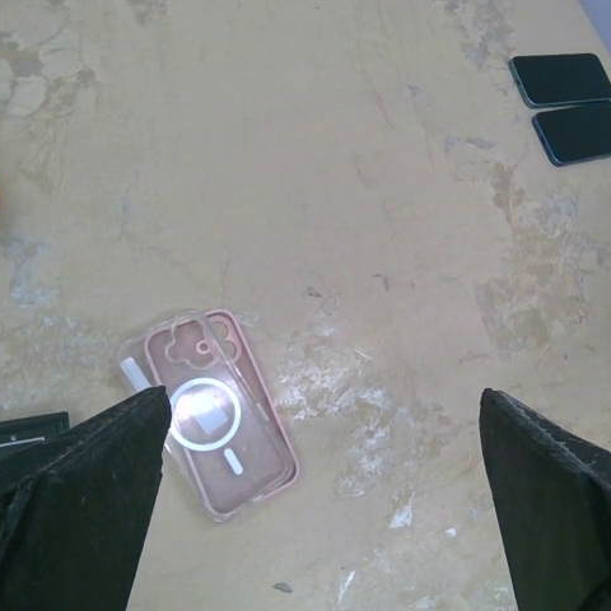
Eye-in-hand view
In the gripper's forward direction, the gap from the tips to the pink case at (227,442) measures 12 centimeters.
Seen from the wrist camera, the pink case at (227,442) is offset from the fingertips by 9 centimeters to the left.
